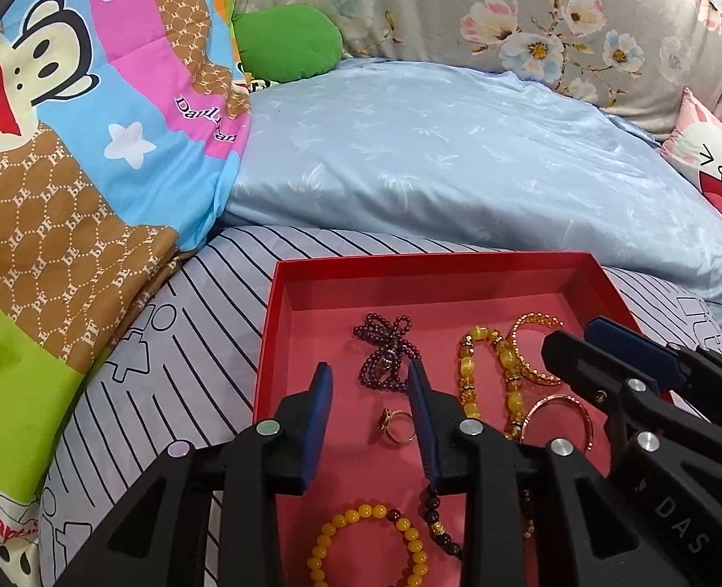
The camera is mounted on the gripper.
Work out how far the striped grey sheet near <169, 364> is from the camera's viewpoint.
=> The striped grey sheet near <169, 364> sits 18.6 centimetres from the camera.
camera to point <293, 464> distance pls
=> Point <293, 464> has a depth from the camera of 6.8 centimetres.
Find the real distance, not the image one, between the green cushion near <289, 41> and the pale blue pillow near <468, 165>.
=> Between the green cushion near <289, 41> and the pale blue pillow near <468, 165>, the distance is 66.3 centimetres.
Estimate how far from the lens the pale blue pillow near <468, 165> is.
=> In this image, the depth of the pale blue pillow near <468, 165> is roughly 30.1 centimetres.
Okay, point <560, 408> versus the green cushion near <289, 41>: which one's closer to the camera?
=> Between point <560, 408> and the green cushion near <289, 41>, the one that comes first in depth is point <560, 408>.
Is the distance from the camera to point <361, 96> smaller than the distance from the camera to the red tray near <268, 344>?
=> no
